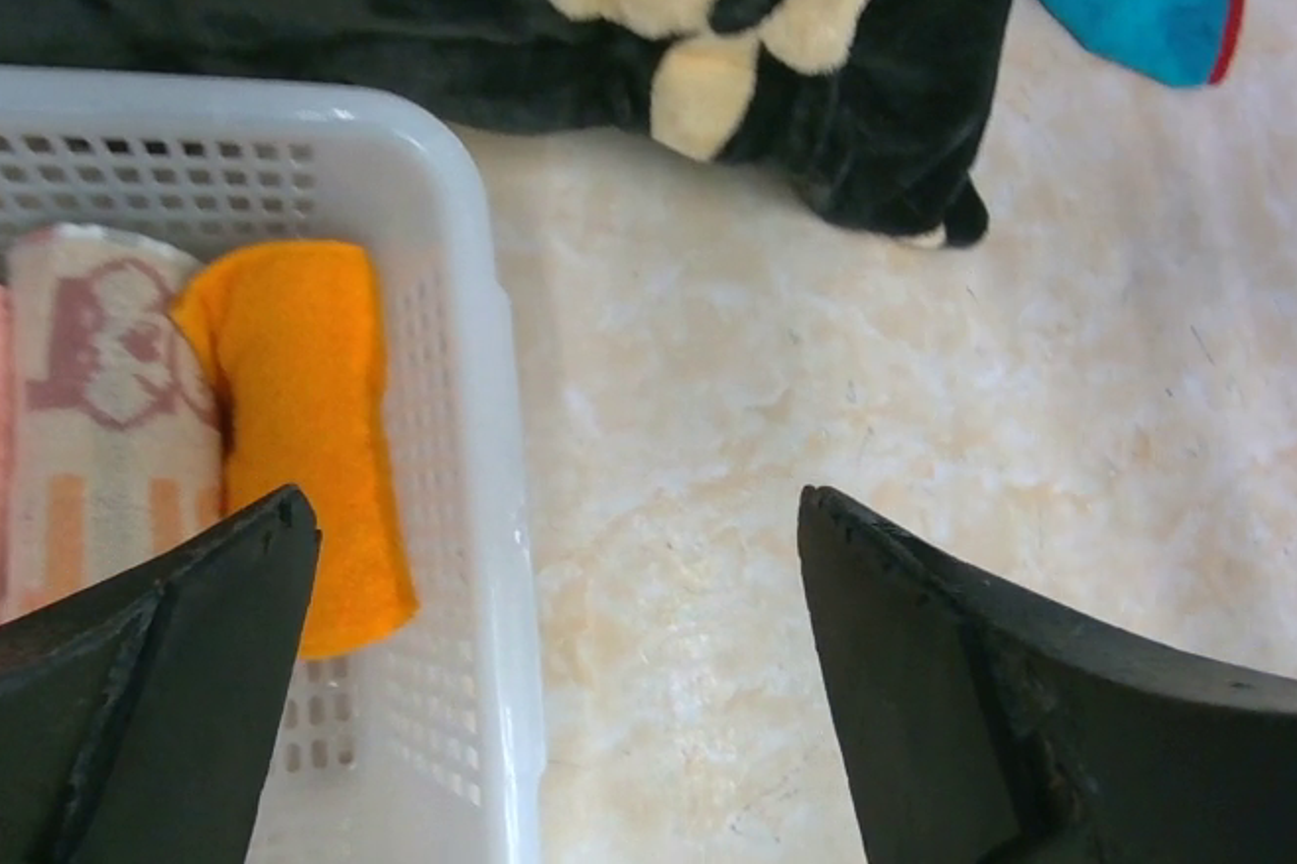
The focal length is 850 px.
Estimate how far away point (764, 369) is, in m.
0.391
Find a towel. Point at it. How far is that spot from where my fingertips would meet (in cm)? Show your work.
Where the fingertips would meet: pixel (555, 510), depth ≈ 14.9 cm
Towel: pixel (278, 309), depth ≈ 27.4 cm
Ahead = object depth - fingertip depth = 27.4 - 14.9 = 12.5 cm
Right of the fingertips ≈ -8.9 cm
Down from the fingertips ≈ -4.8 cm
Distance = sqrt(ahead^2 + right^2 + down^2) = sqrt(12.5^2 + (-8.9)^2 + (-4.8)^2) = 16.1 cm
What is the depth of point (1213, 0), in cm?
46.8
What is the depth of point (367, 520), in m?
0.274
